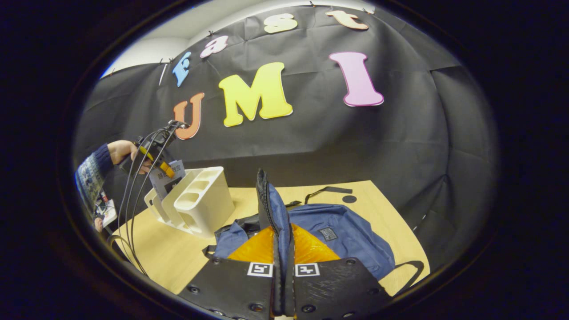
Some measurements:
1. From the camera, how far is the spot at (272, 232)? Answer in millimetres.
124
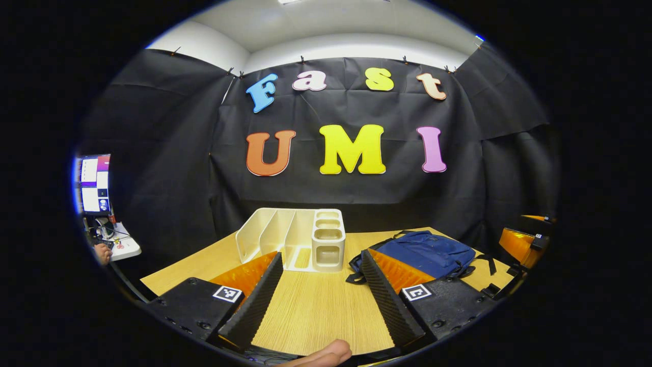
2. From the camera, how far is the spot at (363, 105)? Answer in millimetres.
785
